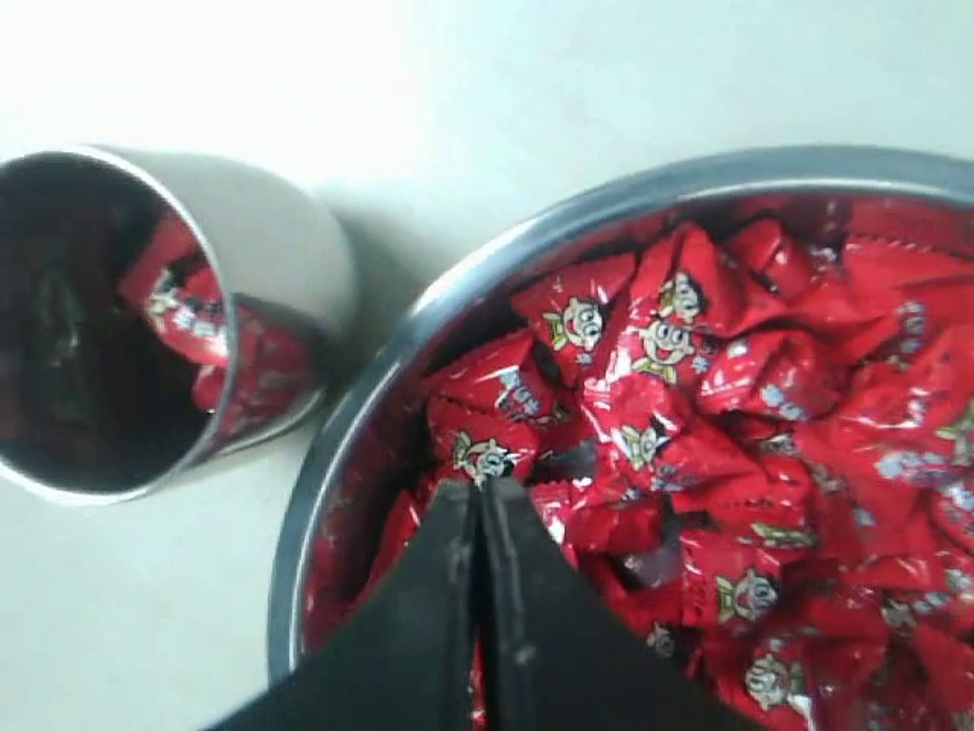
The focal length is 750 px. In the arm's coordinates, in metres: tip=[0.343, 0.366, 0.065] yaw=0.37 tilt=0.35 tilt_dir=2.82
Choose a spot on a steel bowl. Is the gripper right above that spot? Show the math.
Steel bowl: pixel (367, 453)
Going straight down, the gripper lands at: (552, 429)
Gap right in the picture ≈ -0.042 m
Gap up in the picture ≈ -0.005 m
Picture right, in the arm's axes = (cos(yaw), sin(yaw)) = (cos(0.37), sin(0.37)) = (0.932, 0.362)
Picture up, in the arm's axes = (-sin(yaw), cos(yaw)) = (-0.362, 0.932)
Move = gap right × picture right + gap up × picture up = -0.042 × (0.932, 0.362) + (-0.005) × (-0.362, 0.932) = (-0.037, -0.020) m
New position = tip + move = (0.343, 0.366) + (-0.037, -0.020) = (0.306, 0.346) m
Length of the move = √((-0.037)² + (-0.020)²) = 0.042 m
Lined up (within 0.02 m)? 0.042 ≥ 0.02, so no
